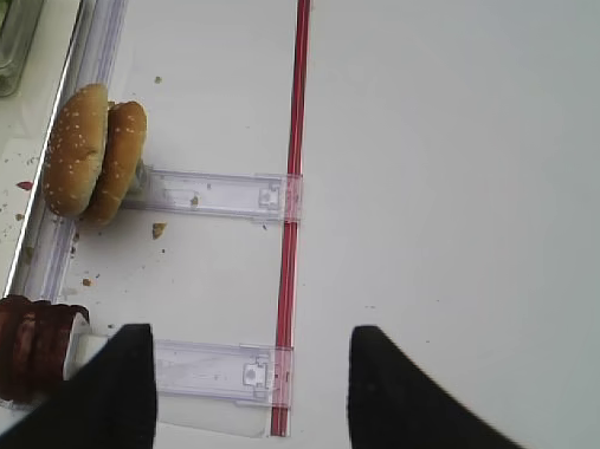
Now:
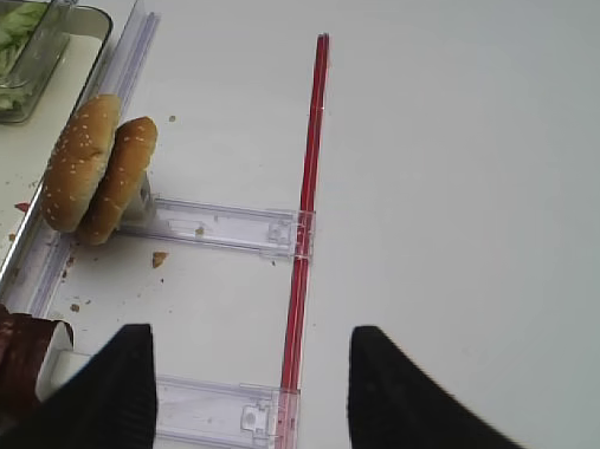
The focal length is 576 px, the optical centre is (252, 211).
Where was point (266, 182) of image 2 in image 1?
[254, 144]
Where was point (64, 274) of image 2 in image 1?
[72, 250]
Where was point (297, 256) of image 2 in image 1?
[287, 220]
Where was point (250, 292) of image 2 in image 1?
[244, 257]
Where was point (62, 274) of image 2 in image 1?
[70, 250]
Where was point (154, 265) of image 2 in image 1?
[154, 236]
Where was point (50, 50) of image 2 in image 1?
[28, 14]
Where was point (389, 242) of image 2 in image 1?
[372, 200]
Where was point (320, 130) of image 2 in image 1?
[304, 84]
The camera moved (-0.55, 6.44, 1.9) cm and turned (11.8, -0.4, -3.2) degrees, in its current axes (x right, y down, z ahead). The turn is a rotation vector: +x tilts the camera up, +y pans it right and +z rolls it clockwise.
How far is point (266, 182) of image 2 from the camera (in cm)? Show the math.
Match in image 1: (254, 144)
Lens distortion: small
Without the rotation = (254, 144) rotated by (-11.8, 0.4, 3.2) degrees = (258, 263)
Parallax in y = 263 - 182 = 81 px
Pixels from centre = 263 - 211 = 52 px
Depth = (focal length × move down - pixels from centre × move ahead) / parallax = (576 × 6.44 - 52 × 1.9) / 81 = (3709.44 - 98.8) / 81 = 3610.64 / 81 = 44.6 cm
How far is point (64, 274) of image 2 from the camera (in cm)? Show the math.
Match in image 1: (72, 250)
Lens distortion: small
Without the rotation = (72, 250) rotated by (-11.8, 0.4, 3.2) degrees = (65, 362)
Parallax in y = 362 - 274 = 88 px
Pixels from centre = 362 - 211 = 151 px
Depth = (focal length × move down - pixels from centre × move ahead) / parallax = (576 × 6.44 - 151 × 1.9) / 88 = (3709.44 - 286.9) / 88 = 3422.54 / 88 = 38.9 cm
